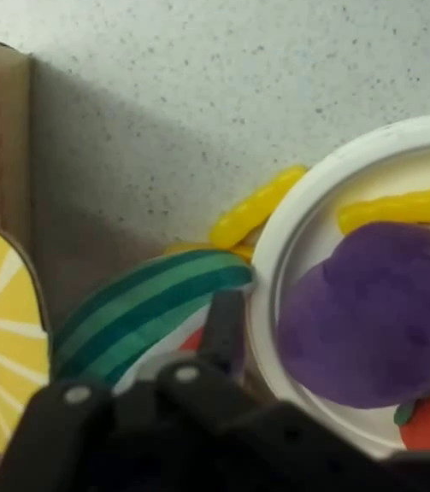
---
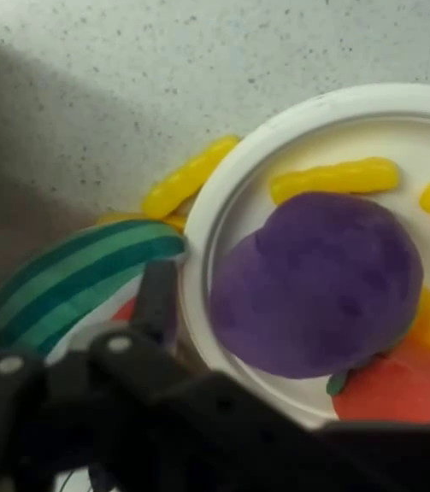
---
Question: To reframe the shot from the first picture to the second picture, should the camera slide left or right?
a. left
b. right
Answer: b.

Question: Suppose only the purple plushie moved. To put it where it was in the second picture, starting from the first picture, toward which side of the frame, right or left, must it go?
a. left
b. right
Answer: a.

